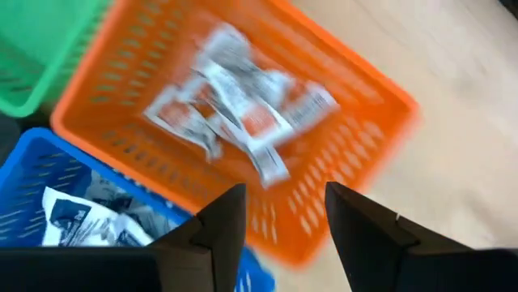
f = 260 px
The distance separating the green bin near (47, 27) from the fingertips is 18.5 centimeters.
Aligning the TCP with the orange bin near (137, 60) requires a shift to the left.
The camera is separated from the blue bin near (45, 163) by 14.4 centimeters.
Taken left-right from the claw, the blue bin near (45, 163) is located 13.0 centimeters left.
In the gripper's forward direction, the gap from the tips to the orange bin near (137, 60) measures 6.3 centimeters.
